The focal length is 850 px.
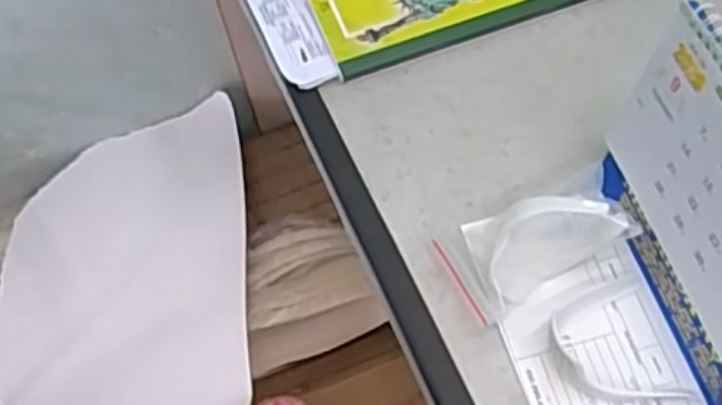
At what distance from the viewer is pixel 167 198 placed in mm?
1015

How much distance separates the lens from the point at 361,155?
60.9 centimetres

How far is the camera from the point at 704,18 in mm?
448

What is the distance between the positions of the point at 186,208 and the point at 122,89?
15.5cm

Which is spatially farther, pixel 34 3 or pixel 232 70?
pixel 232 70

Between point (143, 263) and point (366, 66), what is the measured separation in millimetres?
439

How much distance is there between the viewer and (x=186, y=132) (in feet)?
3.419

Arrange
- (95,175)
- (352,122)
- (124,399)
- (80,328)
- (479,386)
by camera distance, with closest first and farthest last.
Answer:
(479,386) → (352,122) → (124,399) → (80,328) → (95,175)

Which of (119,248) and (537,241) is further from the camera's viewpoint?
(119,248)

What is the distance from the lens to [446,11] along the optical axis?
659 millimetres

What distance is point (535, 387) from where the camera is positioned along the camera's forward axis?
1.661ft

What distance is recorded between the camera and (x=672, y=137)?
47.8 cm

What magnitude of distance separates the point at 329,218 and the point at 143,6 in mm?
337

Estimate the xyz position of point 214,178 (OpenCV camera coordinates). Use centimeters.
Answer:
(-17.1, -2.8, 101.2)

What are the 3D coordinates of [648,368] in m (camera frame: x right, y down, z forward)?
(0.175, 0.101, 0.506)

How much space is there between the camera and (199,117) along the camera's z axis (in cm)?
105.2

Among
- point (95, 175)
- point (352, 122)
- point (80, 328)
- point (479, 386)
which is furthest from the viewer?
point (95, 175)

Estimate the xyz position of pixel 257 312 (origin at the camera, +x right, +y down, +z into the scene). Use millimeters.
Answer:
(-105, 113, 884)

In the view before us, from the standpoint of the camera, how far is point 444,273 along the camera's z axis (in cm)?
55.3

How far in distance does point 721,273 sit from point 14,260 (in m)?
0.790

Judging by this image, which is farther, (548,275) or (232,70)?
(232,70)

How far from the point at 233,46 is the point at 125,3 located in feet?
0.482

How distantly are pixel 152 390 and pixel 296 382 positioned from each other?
17.2 cm
